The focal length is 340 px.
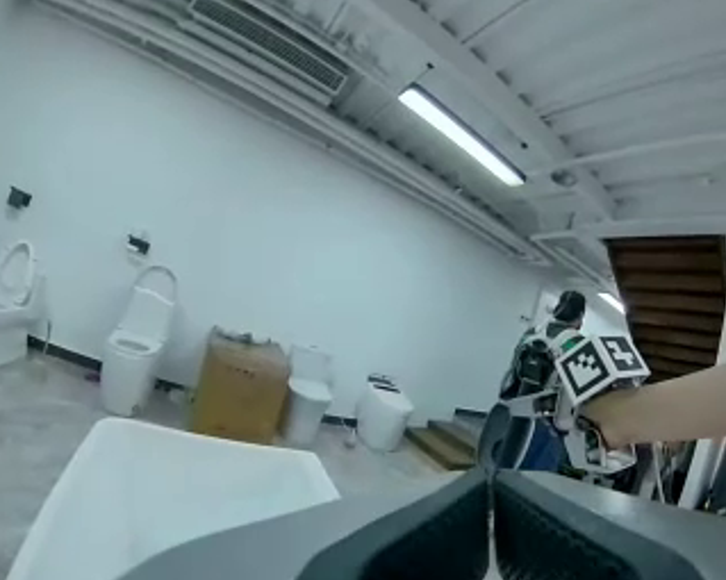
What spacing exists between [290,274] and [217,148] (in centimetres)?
126.1

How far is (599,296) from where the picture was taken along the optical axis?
4462 millimetres

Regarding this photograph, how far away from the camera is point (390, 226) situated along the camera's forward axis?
359.1 cm

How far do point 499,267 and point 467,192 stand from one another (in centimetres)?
107.1

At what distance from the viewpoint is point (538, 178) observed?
286.3 centimetres

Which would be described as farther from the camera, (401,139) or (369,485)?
(401,139)

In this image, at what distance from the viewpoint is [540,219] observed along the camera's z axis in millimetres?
3476

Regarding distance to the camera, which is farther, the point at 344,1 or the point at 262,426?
the point at 262,426

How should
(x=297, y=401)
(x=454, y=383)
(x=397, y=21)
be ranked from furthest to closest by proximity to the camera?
(x=454, y=383) → (x=297, y=401) → (x=397, y=21)

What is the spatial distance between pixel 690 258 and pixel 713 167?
1.158 meters

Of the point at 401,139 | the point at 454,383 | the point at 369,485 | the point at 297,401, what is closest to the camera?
the point at 369,485

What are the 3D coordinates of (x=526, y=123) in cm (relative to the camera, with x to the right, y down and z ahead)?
(106.7, -119.6, 207.2)

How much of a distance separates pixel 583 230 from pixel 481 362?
82.09 inches

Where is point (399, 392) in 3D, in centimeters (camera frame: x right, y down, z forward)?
(34.1, 105.4, 346.5)

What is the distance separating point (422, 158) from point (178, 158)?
2.298 m

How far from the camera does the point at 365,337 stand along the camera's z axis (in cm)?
352.6

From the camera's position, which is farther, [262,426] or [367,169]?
[367,169]

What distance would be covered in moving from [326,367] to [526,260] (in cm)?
300.9

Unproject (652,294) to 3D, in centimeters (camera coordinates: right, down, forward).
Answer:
(311.7, 2.1, 285.7)

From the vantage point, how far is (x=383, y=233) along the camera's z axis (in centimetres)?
356.5

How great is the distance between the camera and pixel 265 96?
8.903 ft

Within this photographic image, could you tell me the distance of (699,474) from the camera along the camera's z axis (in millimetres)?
1393

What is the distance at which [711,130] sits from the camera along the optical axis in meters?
1.294
